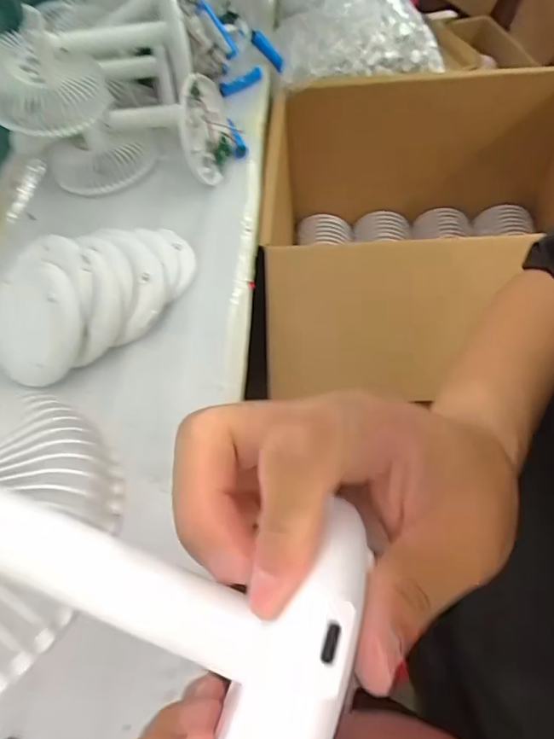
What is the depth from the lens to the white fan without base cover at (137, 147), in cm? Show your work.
Edge pixels: (59, 185), (226, 111)
Actual span across the view ≈ 21.8 cm
Apparent span = √((226 - 59)² + (185 - 111)²) = 183 px
Focal length ≈ 490 px
Depth = focal length · actual span / apparent span = 490 · 21.8 / 183 = 58.4 cm
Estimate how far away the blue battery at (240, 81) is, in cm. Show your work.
Edge pixels: (220, 92), (262, 73)
Actual span across the view ≈ 6.5 cm
Apparent span = √((262 - 220)² + (92 - 73)²) = 46 px
Depth = focal length · actual span / apparent span = 490 · 6.5 / 46 = 69.2 cm
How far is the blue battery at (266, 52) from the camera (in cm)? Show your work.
Edge pixels: (251, 31), (283, 67)
Actual span across the view ≈ 7.4 cm
Apparent span = √((283 - 251)² + (67 - 31)²) = 48 px
Depth = focal length · actual span / apparent span = 490 · 7.4 / 48 = 75.5 cm
